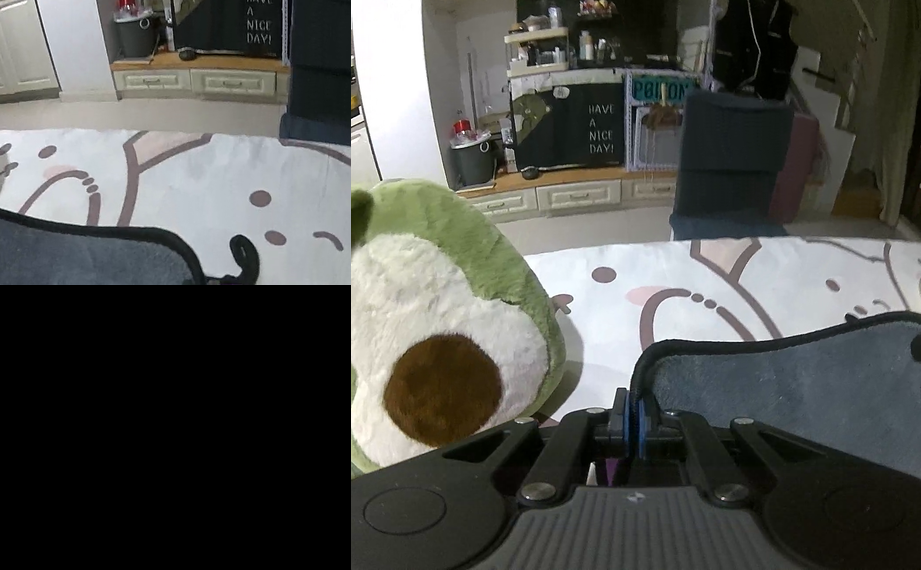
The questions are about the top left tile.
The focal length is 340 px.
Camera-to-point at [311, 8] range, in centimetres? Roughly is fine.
78 cm.
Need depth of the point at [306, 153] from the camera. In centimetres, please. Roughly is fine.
34 cm.
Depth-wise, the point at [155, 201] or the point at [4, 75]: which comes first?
The point at [155, 201].
